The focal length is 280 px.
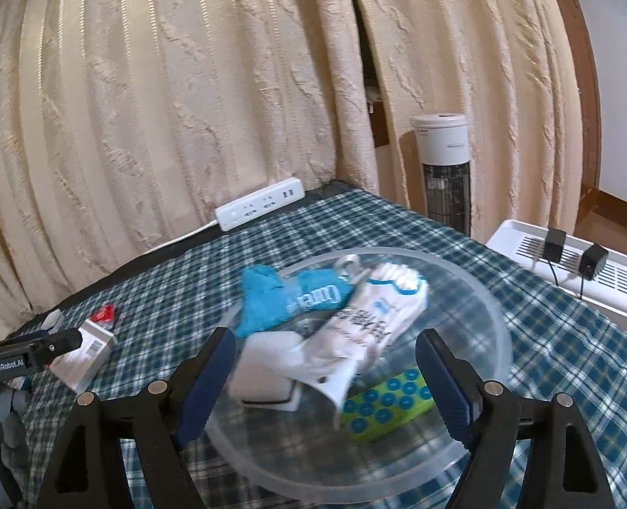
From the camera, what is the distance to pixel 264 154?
1.740ft

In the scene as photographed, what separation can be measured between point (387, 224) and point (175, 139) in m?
0.422

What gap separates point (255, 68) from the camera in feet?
1.352

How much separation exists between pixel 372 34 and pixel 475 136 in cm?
37.2

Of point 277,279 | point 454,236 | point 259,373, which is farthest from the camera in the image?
point 454,236

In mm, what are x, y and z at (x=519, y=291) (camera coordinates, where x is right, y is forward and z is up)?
(187, 199, -34)

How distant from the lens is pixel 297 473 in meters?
0.133

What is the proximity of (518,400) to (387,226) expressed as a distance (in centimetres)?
32.6

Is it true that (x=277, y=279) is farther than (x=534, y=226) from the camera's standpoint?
No

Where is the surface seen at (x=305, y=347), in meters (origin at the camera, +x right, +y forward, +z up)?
(-0.006, 0.188, -0.065)

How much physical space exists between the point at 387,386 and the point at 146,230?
1.803ft

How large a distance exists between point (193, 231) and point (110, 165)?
0.774ft

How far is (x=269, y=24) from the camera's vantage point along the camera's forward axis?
1.270ft

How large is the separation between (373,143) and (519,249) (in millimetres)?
366

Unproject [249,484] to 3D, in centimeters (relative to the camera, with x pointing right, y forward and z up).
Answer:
(-4.3, 12.9, -14.8)

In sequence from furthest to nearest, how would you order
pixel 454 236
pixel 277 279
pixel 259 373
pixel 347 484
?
pixel 454 236
pixel 277 279
pixel 259 373
pixel 347 484

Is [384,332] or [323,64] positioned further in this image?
[323,64]

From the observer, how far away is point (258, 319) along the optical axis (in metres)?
0.213

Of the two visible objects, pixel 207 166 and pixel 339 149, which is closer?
pixel 207 166

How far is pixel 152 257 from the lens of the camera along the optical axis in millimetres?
514

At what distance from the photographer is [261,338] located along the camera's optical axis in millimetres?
208

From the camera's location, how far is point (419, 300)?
18.4 cm

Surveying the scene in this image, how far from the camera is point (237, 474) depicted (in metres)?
0.137
